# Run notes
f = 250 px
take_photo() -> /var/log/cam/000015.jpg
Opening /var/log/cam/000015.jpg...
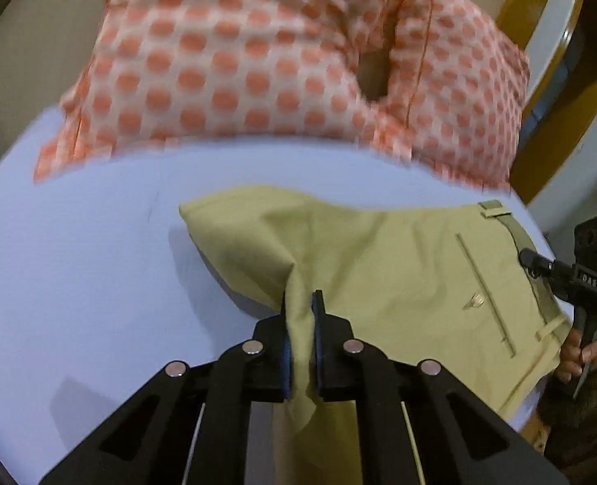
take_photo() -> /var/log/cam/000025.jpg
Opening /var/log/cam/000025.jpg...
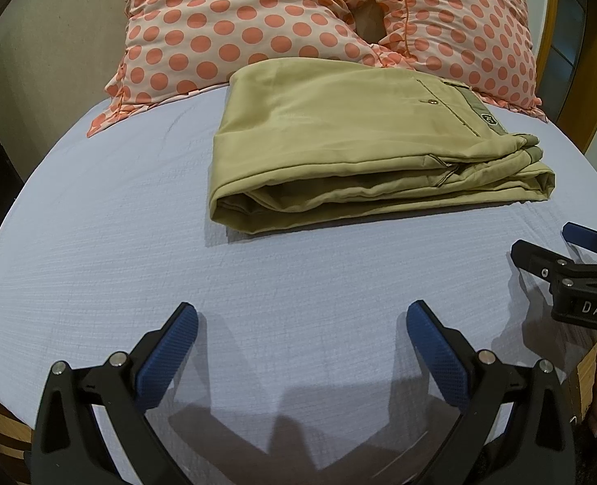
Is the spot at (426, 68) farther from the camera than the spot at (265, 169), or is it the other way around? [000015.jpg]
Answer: The spot at (426, 68) is the more distant one.
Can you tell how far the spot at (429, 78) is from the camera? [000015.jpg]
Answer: That's 12.6 inches.
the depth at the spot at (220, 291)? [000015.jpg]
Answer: The spot at (220, 291) sits about 6.7 inches away.
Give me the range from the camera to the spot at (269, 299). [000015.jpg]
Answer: 5.6 inches, roughly.
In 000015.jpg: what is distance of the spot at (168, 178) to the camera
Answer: 8.4 inches or so.
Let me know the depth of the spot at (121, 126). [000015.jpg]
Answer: 7.9 inches or so.
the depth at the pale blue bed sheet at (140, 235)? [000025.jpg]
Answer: Looks like 5.7 inches.
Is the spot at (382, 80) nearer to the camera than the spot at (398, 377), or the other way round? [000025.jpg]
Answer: The spot at (398, 377) is closer.
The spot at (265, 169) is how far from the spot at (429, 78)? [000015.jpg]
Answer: They're about 13.3 inches apart.
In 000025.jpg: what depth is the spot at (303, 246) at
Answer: Close to 5.5 inches.
